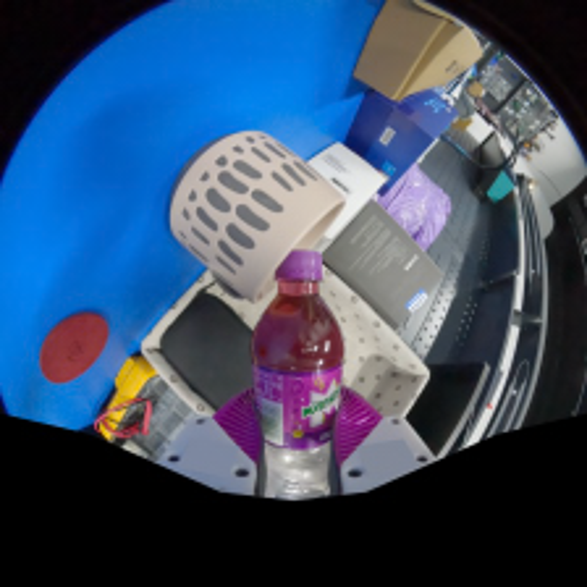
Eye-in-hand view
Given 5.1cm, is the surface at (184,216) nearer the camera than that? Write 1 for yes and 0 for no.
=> 0
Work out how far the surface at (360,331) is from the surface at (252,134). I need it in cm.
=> Just about 30.7cm.
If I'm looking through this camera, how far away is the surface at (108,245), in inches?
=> Close to 4.1in.
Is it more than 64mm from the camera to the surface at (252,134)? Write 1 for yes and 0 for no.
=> 1
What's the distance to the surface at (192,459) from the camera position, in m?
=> 0.062m from the camera.
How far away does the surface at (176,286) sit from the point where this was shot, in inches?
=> Somewhere near 9.1in.
